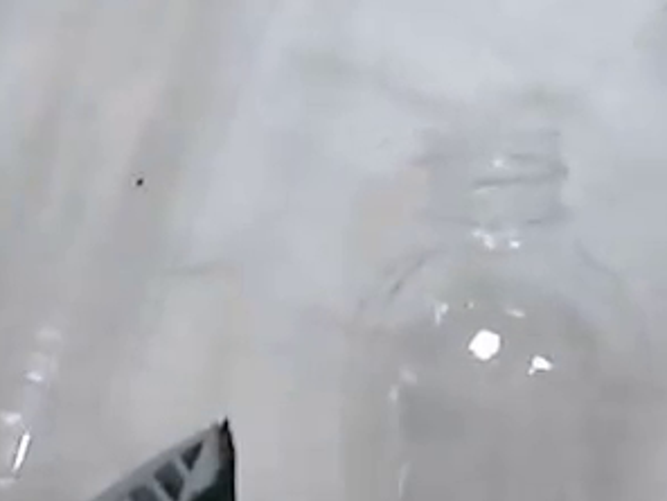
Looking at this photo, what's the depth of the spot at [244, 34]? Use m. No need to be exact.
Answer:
Roughly 0.16 m
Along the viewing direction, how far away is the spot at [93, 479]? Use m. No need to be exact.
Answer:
Roughly 0.18 m
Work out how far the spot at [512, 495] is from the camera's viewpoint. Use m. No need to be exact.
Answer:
Roughly 0.17 m
